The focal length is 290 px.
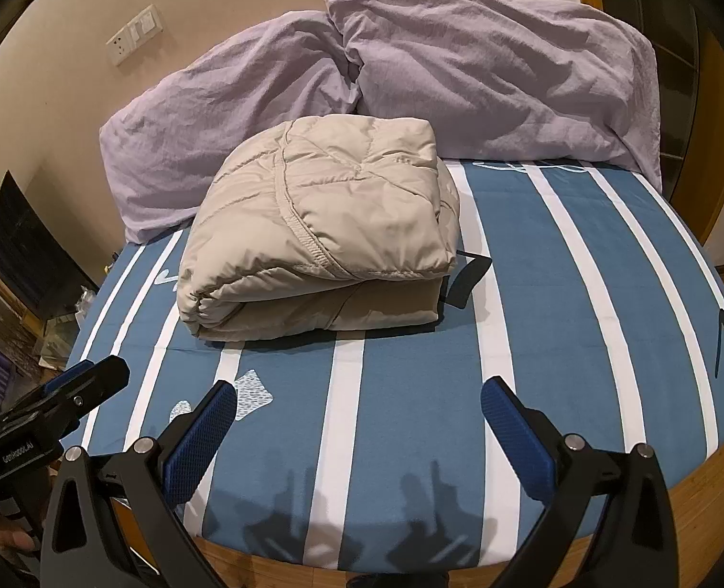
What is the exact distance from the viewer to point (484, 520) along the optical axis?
15.6 centimetres

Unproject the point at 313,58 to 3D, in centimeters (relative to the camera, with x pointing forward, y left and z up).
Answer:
(38.3, 8.1, 40.5)

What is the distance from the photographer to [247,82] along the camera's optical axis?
14.51 inches

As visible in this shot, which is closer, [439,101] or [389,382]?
[389,382]

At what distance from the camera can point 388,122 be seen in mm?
300

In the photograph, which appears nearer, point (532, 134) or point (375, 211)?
point (375, 211)

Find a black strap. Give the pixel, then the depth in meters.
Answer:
(468,278), 0.292 meters

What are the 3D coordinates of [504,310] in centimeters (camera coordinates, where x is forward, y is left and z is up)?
(26.0, -13.7, -1.5)

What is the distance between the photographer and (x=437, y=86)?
0.346 m

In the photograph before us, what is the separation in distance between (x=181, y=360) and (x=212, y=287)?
15.2 cm

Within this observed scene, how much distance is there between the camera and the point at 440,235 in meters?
0.220

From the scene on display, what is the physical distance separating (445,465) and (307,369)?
15.0cm

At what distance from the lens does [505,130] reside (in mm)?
372

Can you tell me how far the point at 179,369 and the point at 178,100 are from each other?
463 mm

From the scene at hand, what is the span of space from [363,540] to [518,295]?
26.1cm

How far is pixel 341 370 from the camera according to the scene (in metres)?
0.261

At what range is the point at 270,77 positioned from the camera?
1.214ft

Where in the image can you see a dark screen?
[21,254]

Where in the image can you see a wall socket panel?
[133, 35]

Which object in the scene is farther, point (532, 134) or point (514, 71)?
point (532, 134)
